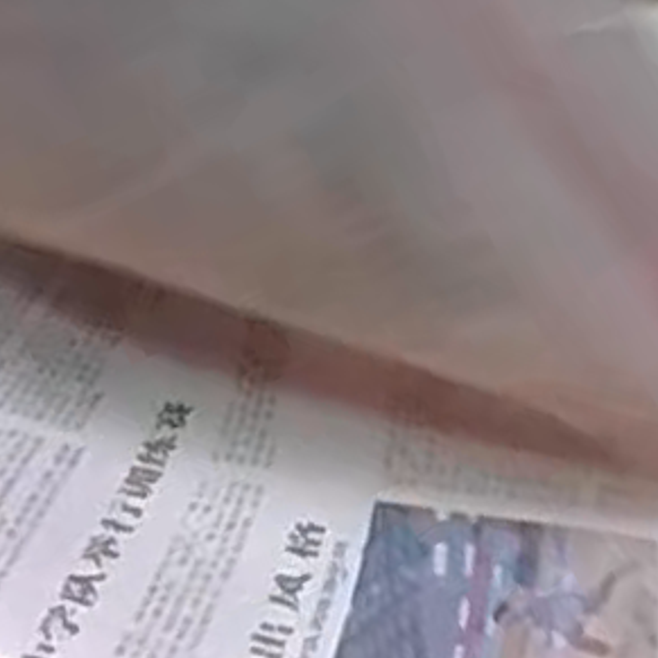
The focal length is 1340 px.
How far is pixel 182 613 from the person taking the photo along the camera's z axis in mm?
325

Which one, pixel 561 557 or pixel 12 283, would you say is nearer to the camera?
pixel 561 557

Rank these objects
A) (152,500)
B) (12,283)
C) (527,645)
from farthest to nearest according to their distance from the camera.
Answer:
(12,283), (152,500), (527,645)

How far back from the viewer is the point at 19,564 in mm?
342

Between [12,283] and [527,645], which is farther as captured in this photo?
[12,283]

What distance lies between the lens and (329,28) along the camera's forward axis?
0.672 feet

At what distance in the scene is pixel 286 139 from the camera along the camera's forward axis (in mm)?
215

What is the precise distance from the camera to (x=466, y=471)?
0.30 metres

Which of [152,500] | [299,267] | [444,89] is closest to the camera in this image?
[444,89]

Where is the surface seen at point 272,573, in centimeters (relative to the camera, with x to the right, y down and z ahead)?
(-1.2, 5.6, 32.3)

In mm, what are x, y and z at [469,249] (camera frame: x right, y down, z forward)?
(23, -13, 216)

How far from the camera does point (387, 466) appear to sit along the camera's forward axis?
315 millimetres

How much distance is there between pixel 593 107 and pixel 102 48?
80 mm

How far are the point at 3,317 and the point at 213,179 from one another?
0.597 feet

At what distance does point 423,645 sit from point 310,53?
14.4cm

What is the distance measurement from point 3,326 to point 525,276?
211mm

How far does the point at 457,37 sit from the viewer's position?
200 millimetres

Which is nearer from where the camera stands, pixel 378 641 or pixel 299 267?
pixel 299 267

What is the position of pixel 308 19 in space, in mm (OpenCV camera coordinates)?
(-3, -48, 205)

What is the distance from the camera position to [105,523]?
0.34 meters

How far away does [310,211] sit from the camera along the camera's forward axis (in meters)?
0.22

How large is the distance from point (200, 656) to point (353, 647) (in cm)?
3.7

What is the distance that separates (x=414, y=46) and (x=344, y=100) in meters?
0.01
